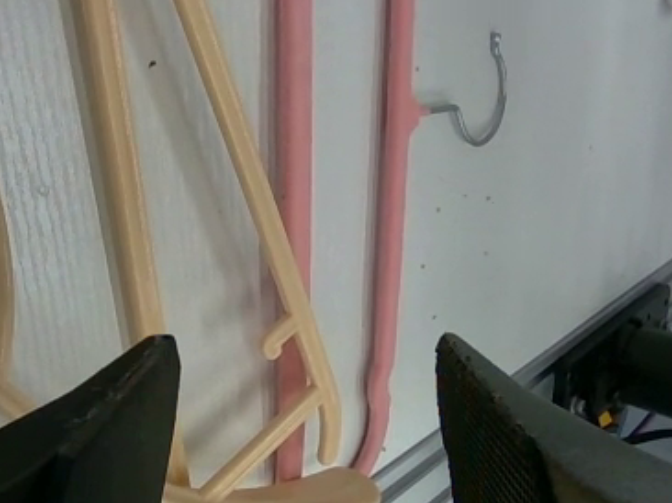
[request] In which direction and by how much should the end effector translate sideways to align with the thin pink bar at <403, 112>? (Unit: millimeters) Tell me briefly.
[reply] 40 millimetres right or so.
[request] What is the depth value of the thin pink bar at <403, 112>? (Unit: millimeters) Tell me briefly.
[reply] Its depth is about 288 millimetres.
